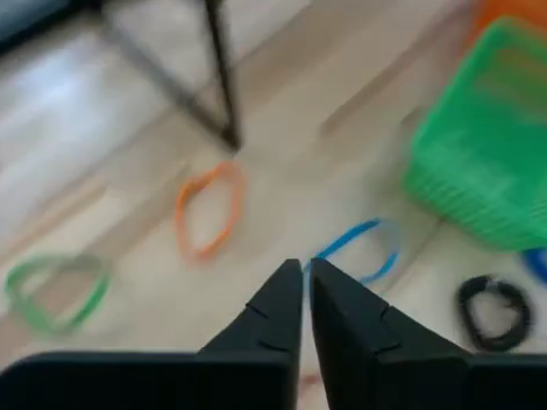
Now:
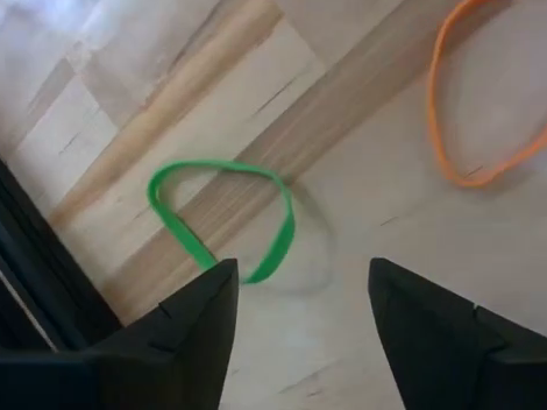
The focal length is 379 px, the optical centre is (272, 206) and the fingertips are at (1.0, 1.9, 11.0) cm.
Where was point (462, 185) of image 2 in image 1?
[195, 255]
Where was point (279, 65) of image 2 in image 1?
[101, 213]
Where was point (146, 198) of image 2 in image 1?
[1, 289]
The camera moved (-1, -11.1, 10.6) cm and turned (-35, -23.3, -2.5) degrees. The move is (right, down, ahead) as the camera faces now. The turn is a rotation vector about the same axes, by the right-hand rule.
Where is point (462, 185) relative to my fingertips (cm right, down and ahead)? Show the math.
Match in image 1: (195, 255)
Lens distortion: small
Corrected for the turn = (195, 255) rotated by (35, 23.3, 2.5) degrees = (360, 3)
Disparity in y = 3 − 185 = -182 px
Pixels from centre = 3 − 206 = -203 px
Depth = (focal length × move down − pixels from centre × move ahead) ÷ disparity = (379 × (-11.1) − (-203) × 10.6) ÷ (-182) = (-4206.9 − (-2151.8)) ÷ (-182) = -2055.1 ÷ (-182) = 11.3 cm
Right of the camera = (x − centre x) × depth ÷ focal length = (462 − 272) × 11.3 ÷ 379 = 5.7 cm
Down from the camera = (y − centre y) × depth ÷ focal length = (185 − 206) × 11.3 ÷ 379 = -0.6 cm
Offset = (right, down, depth) − fingertips = (5.7, -0.6, 11.3) − (1.0, 1.9, 11.0) = (4.7, -2.5, 0.3) cm
Between the fingers? no
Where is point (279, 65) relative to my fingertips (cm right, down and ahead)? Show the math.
Match in image 1: (101, 213)
Lens distortion: small
Corrected for the turn = (101, 213) rotated by (35, 23.3, 2.5) degrees = (260, -45)
Disparity in y = -45 − 65 = -110 px
Pixels from centre = -45 − 206 = -251 px
Depth = (focal length × move down − pixels from centre × move ahead) ÷ disparity = (379 × (-11.1) − (-251) × 10.6) ÷ (-110) = (-4206.9 − (-2660.6)) ÷ (-110) = -1546.3 ÷ (-110) = 14.1 cm
Right of the camera = (x − centre x) × depth ÷ focal length = (279 − 272) × 14.1 ÷ 379 = 0.3 cm
Down from the camera = (y − centre y) × depth ÷ focal length = (65 − 206) × 14.1 ÷ 379 = -5.2 cm
Offset = (right, down, depth) − fingertips = (0.3, -5.2, 14.1) − (1.0, 1.9, 11.0) = (-0.7, -7.1, 3.1) cm
Between the fingers? no
